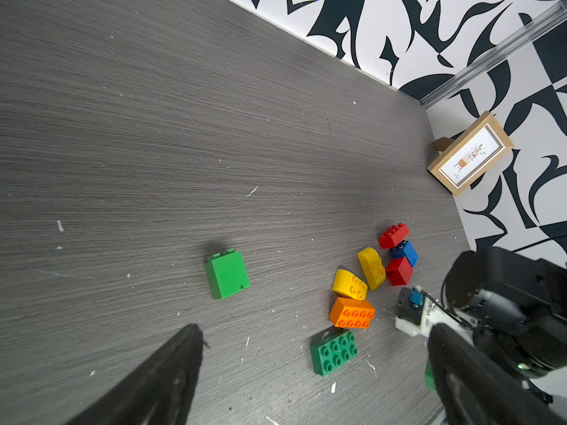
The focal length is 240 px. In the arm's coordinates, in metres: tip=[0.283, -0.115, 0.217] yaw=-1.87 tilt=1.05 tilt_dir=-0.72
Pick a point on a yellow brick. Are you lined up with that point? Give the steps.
Yellow brick: at (348, 287)
Spot straight below the gripper: (196, 331)
Gap right in the image ≈ 0.199 m
Gap up in the image ≈ 0.054 m
Image right, in the arm's axes = (cos(yaw), sin(yaw)) = (cos(-1.87), sin(-1.87)) = (-0.295, -0.956)
Image up, in the arm's axes = (-sin(yaw), cos(yaw)) = (0.956, -0.295)
Move = gap right × image right + gap up × image up = 0.199 × (-0.295, -0.956) + 0.054 × (0.956, -0.295) = (-0.007, -0.206) m
New position = tip + move = (0.283, -0.115) + (-0.007, -0.206) = (0.276, -0.321) m
Distance to move = √((-0.007)² + (-0.206)²) = 0.206 m
Lined up (within 0.02 m)? 0.206 ≥ 0.02, so no
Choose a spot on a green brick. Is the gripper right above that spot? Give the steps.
Green brick: at (225, 267)
Spot straight below the gripper: (196, 331)
Gap right in the image ≈ 0.012 m
Gap up in the image ≈ 0.056 m
Image right, in the arm's axes = (cos(yaw), sin(yaw)) = (cos(-1.87), sin(-1.87)) = (-0.295, -0.956)
Image up, in the arm's axes = (-sin(yaw), cos(yaw)) = (0.956, -0.295)
Move = gap right × image right + gap up × image up = 0.012 × (-0.295, -0.956) + 0.056 × (0.956, -0.295) = (0.050, -0.028) m
New position = tip + move = (0.283, -0.115) + (0.050, -0.028) = (0.333, -0.143) m
Distance to move = √(0.050² + (-0.028)²) = 0.057 m
Lined up (within 0.02 m)? 0.057 ≥ 0.02, so no
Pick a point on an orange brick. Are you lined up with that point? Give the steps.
Orange brick: at (351, 312)
Spot straight below the gripper: (196, 331)
Gap right in the image ≈ 0.198 m
Gap up in the image ≈ 0.021 m
Image right, in the arm's axes = (cos(yaw), sin(yaw)) = (cos(-1.87), sin(-1.87)) = (-0.295, -0.956)
Image up, in the arm's axes = (-sin(yaw), cos(yaw)) = (0.956, -0.295)
Move = gap right × image right + gap up × image up = 0.198 × (-0.295, -0.956) + 0.021 × (0.956, -0.295) = (-0.038, -0.195) m
New position = tip + move = (0.283, -0.115) + (-0.038, -0.195) = (0.245, -0.310) m
Distance to move = √((-0.038)² + (-0.195)²) = 0.199 m
Lined up (within 0.02 m)? 0.199 ≥ 0.02, so no
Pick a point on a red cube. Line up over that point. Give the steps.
Red cube: at (398, 270)
Spot straight below the gripper: (196, 331)
Gap right in the image ≈ 0.311 m
Gap up in the image ≈ 0.087 m
Image right, in the arm's axes = (cos(yaw), sin(yaw)) = (cos(-1.87), sin(-1.87)) = (-0.295, -0.956)
Image up, in the arm's axes = (-sin(yaw), cos(yaw)) = (0.956, -0.295)
Move = gap right × image right + gap up × image up = 0.311 × (-0.295, -0.956) + 0.087 × (0.956, -0.295) = (-0.009, -0.323) m
New position = tip + move = (0.283, -0.115) + (-0.009, -0.323) = (0.274, -0.438) m
Distance to move = √((-0.009)² + (-0.323)²) = 0.323 m
Already lined up (within 0.02 m)? 0.323 ≥ 0.02, so no
